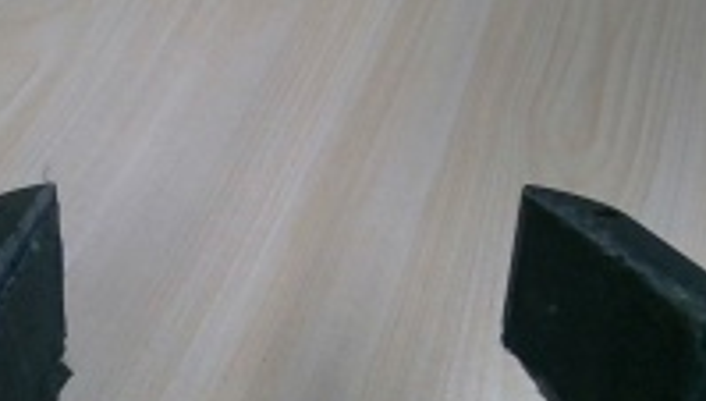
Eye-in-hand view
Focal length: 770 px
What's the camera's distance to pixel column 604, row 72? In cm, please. 26.0cm
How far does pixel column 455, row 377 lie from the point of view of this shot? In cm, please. 19.0cm
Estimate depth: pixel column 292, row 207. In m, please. 0.211m
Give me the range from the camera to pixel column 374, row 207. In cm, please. 21.5cm
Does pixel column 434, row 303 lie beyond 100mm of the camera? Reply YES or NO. YES
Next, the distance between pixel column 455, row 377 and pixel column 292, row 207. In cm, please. 6.1cm
